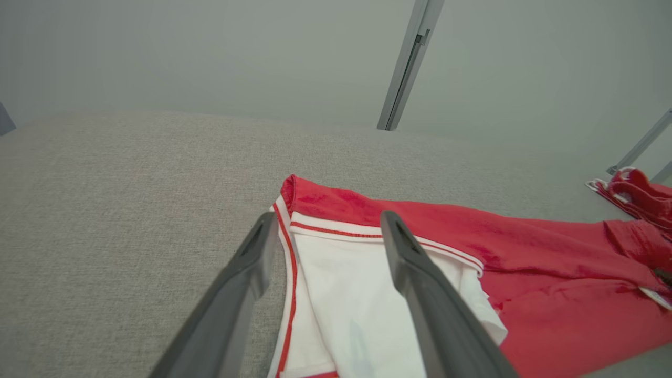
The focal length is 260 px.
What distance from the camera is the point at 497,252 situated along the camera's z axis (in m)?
0.230

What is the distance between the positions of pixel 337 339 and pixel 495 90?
84.1 centimetres

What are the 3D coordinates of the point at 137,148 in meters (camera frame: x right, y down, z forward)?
(-0.226, -0.058, 0.286)

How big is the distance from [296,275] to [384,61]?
627 millimetres

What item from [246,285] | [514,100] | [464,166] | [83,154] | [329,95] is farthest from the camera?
[514,100]

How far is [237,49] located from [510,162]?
606 mm

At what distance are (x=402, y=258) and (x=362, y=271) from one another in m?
0.134

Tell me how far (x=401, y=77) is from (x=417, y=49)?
7.5cm

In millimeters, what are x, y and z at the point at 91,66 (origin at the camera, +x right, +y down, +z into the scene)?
(-547, -296, 544)

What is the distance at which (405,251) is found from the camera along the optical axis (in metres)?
0.081

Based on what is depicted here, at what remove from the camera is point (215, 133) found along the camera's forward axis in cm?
34.2

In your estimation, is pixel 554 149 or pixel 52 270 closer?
pixel 52 270

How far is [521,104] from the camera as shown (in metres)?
0.777

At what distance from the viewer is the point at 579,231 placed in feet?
0.932

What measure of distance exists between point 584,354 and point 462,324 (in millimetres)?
214

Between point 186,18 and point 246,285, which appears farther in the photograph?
point 186,18

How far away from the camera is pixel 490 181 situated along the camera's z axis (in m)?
0.353

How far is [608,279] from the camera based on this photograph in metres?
0.234

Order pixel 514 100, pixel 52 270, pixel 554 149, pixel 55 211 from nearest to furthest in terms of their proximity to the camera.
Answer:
pixel 52 270, pixel 55 211, pixel 514 100, pixel 554 149

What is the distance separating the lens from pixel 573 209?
34.1cm

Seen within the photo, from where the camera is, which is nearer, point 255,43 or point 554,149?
point 255,43

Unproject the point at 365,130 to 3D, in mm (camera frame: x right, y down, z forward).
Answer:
(47, -113, 425)

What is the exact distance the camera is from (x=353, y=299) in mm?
191
